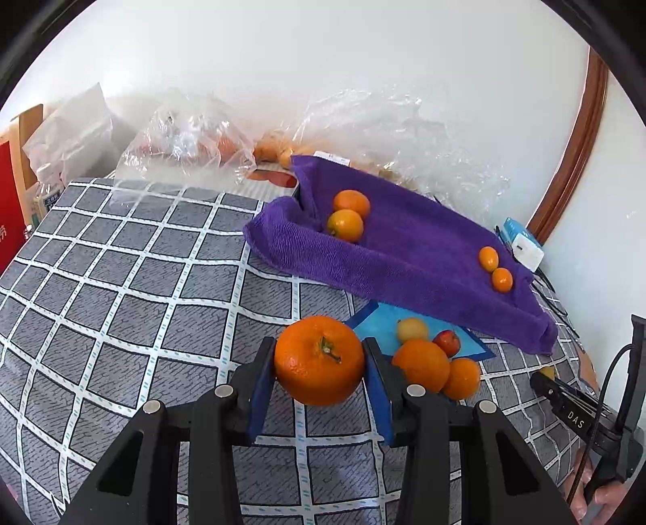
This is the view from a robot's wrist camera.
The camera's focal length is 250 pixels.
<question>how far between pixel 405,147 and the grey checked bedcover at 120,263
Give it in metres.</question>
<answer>Straight line: 0.452 m.</answer>
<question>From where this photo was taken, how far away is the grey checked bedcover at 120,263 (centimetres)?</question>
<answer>14.6 cm from the camera.</answer>
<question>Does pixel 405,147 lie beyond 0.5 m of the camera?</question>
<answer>no</answer>
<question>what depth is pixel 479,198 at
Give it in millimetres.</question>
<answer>Approximately 405 mm.</answer>
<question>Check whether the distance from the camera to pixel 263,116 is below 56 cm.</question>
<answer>yes</answer>
